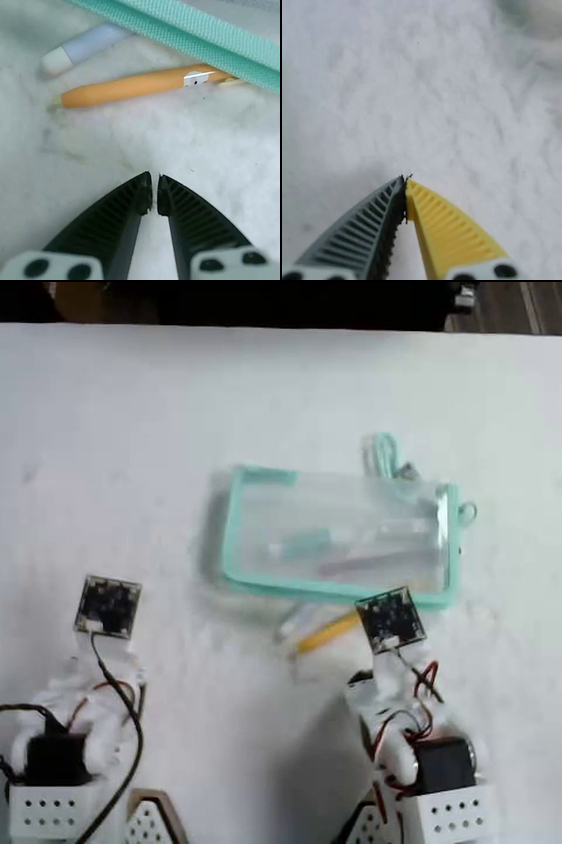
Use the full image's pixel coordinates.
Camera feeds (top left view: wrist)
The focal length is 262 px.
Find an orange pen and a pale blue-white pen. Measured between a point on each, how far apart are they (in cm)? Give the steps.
Orange pen: pixel (135, 85), depth: about 13.5 cm
Pale blue-white pen: pixel (83, 47), depth: about 13.8 cm
Difference across the image: about 3.5 cm
Depth difference = 13.8 - 13.5 = 0.3 cm
Total distance = sqrt(difference across the image^2 + depth difference^2) = sqrt(3.5^2 + 0.3^2) = 3.5 cm
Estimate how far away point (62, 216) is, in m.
0.136
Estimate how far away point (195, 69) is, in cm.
13.9
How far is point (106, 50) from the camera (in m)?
0.147
